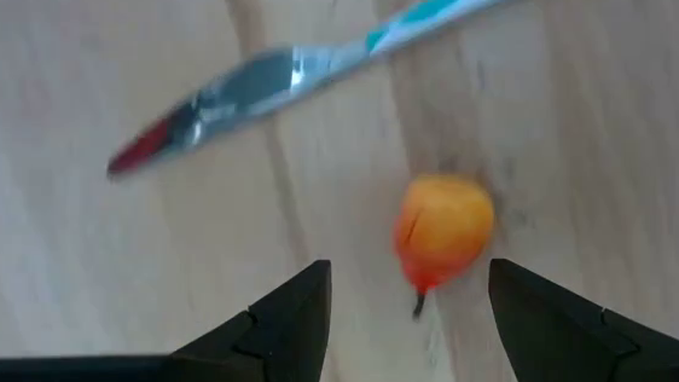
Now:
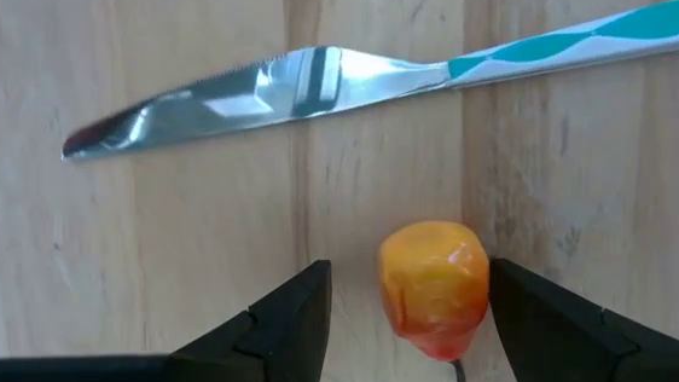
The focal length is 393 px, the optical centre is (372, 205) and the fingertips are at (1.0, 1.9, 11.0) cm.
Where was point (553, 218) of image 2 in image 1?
[488, 149]
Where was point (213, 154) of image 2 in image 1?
[213, 153]
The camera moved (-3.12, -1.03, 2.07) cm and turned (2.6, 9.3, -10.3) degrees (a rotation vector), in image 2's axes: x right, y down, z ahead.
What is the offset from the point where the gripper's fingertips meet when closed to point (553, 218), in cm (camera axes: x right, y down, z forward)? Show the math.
Match in image 1: (488, 149)
Lens distortion: small
Without the rotation = (488, 149) rotated by (-2.6, -9.3, 10.3) degrees = (427, 184)
Disparity in x = 427 - 553 = -126 px
Pixels from centre = 427 - 372 = 55 px
Depth = (focal length * move right - pixels from centre * move ahead) / disparity = (393 * (-3.12) - 55 * 2.07) / (-126) = (-1226.16 - 113.85) / (-126) = -1340.01 / (-126) = 10.6 cm
Right of the camera = (x - centre x) * depth / focal length = (553 - 372) * 10.6 / 393 = 4.9 cm
Down from the camera = (y - centre y) * depth / focal length = (218 - 205) * 10.6 / 393 = 0.4 cm
From the fingertips = (right, down, depth) - fingertips = (4.9, 0.4, 10.6) - (1.0, 1.9, 11.0) = (3.9, -1.5, -0.4) cm
Would the fingertips close on that exact spot? maybe
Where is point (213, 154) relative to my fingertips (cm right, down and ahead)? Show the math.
Match in image 1: (213, 153)
Lens distortion: small
Without the rotation = (213, 153) rotated by (-2.6, -9.3, 10.3) degrees = (146, 132)
Disparity in x = 146 - 213 = -67 px
Pixels from centre = 146 - 372 = -226 px
Depth = (focal length * move right - pixels from centre * move ahead) / disparity = (393 * (-3.12) - (-226) * 2.07) / (-67) = (-1226.16 - (-467.82)) / (-67) = -758.34 / (-67) = 11.3 cm
Right of the camera = (x - centre x) * depth / focal length = (213 - 372) * 11.3 / 393 = -4.6 cm
Down from the camera = (y - centre y) * depth / focal length = (154 - 205) * 11.3 / 393 = -1.5 cm
From the fingertips = (right, down, depth) - fingertips = (-4.6, -1.5, 11.3) - (1.0, 1.9, 11.0) = (-5.6, -3.4, 0.3) cm
Would the fingertips close on that exact spot? no
